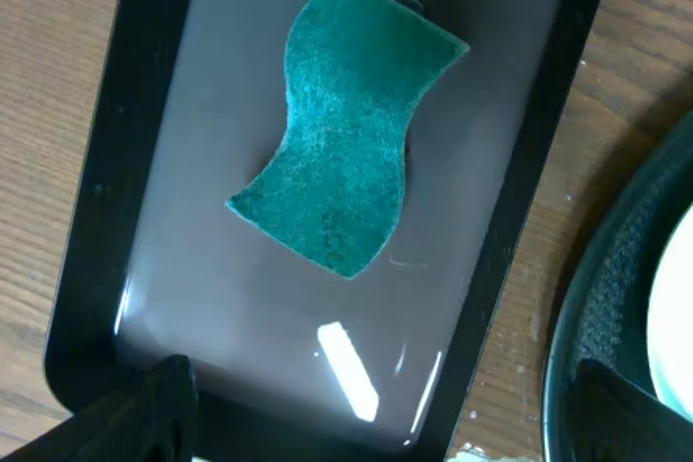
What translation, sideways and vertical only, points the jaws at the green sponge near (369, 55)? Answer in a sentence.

The end effector points straight at the green sponge near (369, 55) after shifting 5 mm to the left and 36 mm up.

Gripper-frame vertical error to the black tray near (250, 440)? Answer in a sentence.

The TCP, moving up or down in the tool frame to center on the black tray near (250, 440), needs to go 138 mm down.

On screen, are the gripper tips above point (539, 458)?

Yes.

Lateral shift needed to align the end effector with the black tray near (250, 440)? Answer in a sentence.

In the left-right direction, the black tray near (250, 440) is displaced from the claw by 63 mm to the left.

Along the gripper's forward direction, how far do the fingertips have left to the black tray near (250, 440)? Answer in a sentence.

For the fingertips to be even with the black tray near (250, 440), the arm must advance 99 mm.

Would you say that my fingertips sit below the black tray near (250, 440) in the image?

No.

